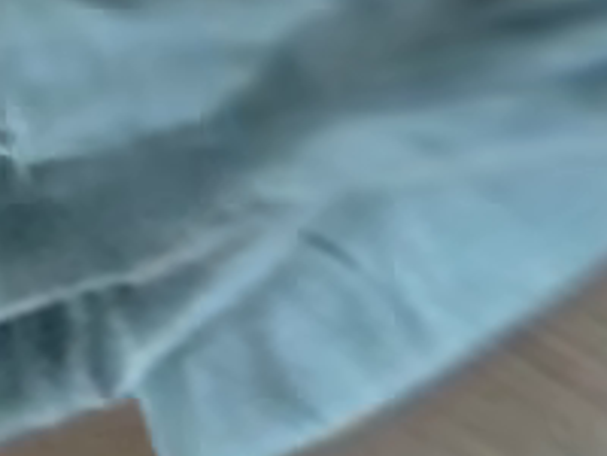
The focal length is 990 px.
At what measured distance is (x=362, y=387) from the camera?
0.189 m

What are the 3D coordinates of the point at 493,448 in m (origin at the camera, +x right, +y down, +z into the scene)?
(0.036, 0.043, 0.202)

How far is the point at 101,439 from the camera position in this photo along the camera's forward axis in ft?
0.747

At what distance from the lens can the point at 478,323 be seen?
0.179 metres

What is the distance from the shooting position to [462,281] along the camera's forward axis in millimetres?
174

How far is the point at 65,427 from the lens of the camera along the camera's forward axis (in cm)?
22.9

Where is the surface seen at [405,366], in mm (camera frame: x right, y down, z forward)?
(18, 25, 186)

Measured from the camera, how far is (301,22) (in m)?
0.141

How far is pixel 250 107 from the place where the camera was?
15.3cm

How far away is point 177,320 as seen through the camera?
18.6 cm

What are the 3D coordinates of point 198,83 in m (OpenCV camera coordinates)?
(-0.016, -0.022, 0.151)

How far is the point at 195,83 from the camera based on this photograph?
151 mm
